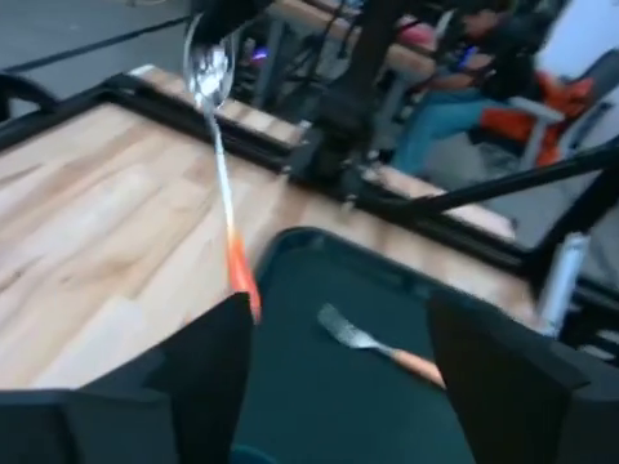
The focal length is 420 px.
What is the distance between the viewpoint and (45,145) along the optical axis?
20.82 inches

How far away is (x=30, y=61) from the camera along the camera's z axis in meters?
2.42

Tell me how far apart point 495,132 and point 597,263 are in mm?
1316

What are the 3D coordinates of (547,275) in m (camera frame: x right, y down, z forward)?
(0.368, 0.067, 0.649)

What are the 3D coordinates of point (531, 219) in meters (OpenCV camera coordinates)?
(1.502, -0.083, 2.842)

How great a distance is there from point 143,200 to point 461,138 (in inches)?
102.53

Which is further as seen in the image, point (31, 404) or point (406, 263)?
point (406, 263)

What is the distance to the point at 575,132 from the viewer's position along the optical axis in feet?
7.58

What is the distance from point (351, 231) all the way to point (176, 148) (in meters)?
0.29

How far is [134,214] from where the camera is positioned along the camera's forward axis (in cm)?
48.8

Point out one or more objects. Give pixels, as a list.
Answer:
- spoon (222,168)

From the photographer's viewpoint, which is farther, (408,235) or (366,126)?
(408,235)

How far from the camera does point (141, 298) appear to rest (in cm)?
40.4

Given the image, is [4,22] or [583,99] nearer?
[583,99]

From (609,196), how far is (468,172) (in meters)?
2.31

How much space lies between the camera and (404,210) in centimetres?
66.4

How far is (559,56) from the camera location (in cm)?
407.0

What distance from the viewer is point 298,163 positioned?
25.60 inches
